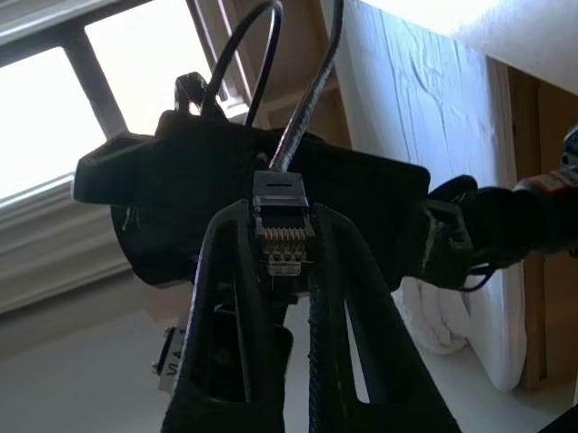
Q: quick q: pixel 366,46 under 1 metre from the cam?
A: no
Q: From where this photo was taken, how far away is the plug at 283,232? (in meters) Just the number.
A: 0.12
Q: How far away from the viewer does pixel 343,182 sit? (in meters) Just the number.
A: 0.23
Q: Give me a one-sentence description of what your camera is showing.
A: My two black gripper fingers are at a network cable's connector, with dark equipment behind it, a bright window at the upper left and a pale, wrinkled surface on the right.
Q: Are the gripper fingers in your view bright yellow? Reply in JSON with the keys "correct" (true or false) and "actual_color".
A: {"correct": false, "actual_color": "black"}
